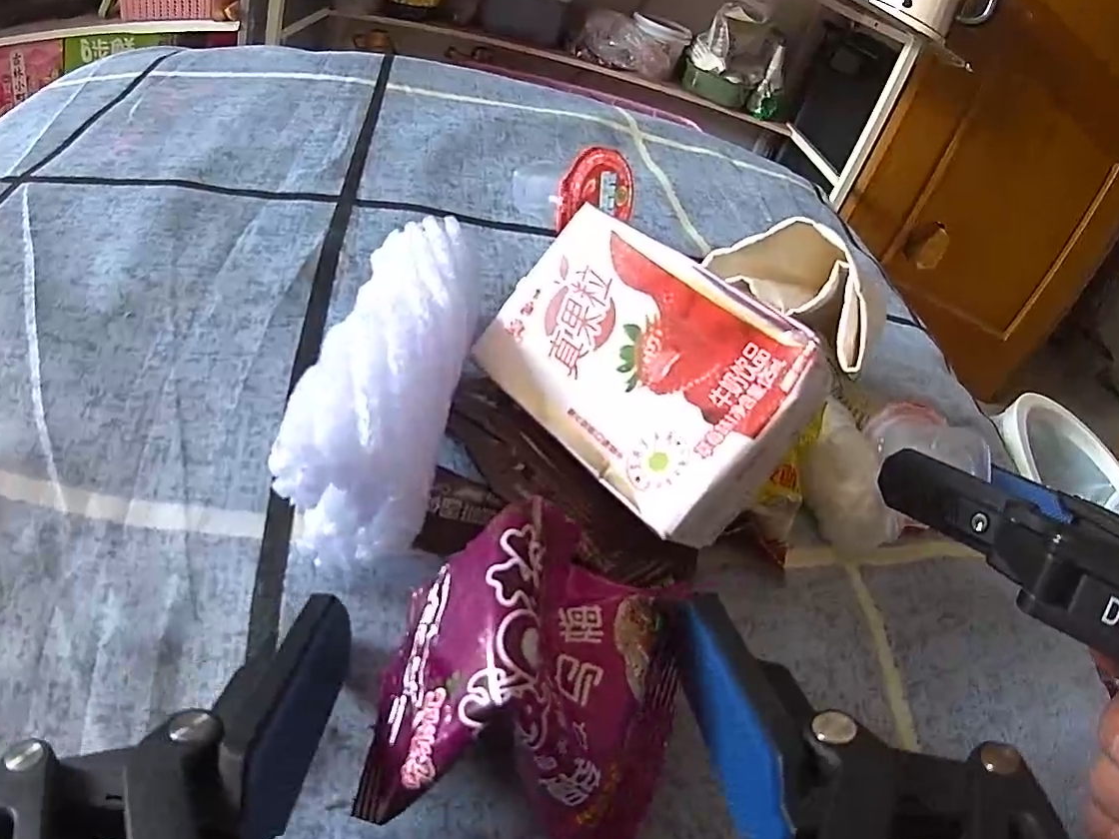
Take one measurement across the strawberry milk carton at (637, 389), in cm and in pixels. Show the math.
Real size: about 5.1 cm
Opposite edges: (582, 466), (718, 278)
Size in the image = sqrt((718 - 582)^2 + (466 - 278)^2) = 232 px
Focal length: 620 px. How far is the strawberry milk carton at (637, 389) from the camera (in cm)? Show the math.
Depth = focal length * real size / size in the image = 620 * 5.1 / 232 = 13.6 cm
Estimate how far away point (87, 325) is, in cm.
15.7
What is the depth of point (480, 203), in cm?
26.0
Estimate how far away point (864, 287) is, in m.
0.157
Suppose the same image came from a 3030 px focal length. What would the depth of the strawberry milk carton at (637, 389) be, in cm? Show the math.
Depth = focal length * real size / size in the image = 3030 * 5.1 / 232 = 66.6 cm
